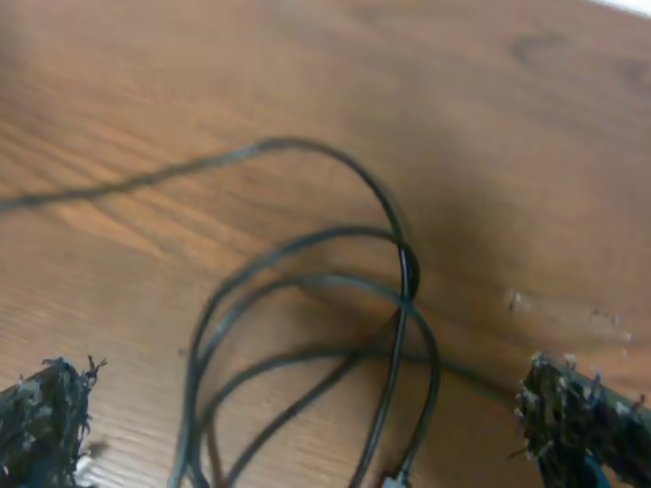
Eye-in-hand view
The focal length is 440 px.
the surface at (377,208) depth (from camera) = 294 mm
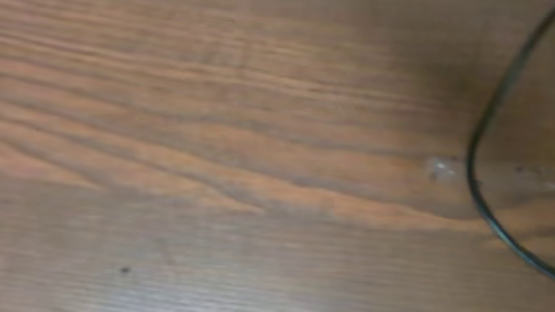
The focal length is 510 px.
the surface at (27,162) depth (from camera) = 338 mm
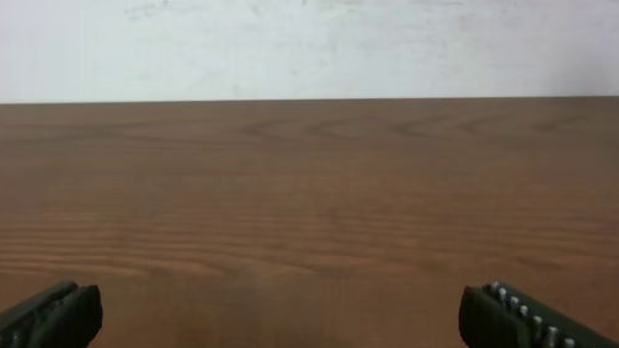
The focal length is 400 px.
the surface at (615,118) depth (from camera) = 580 mm
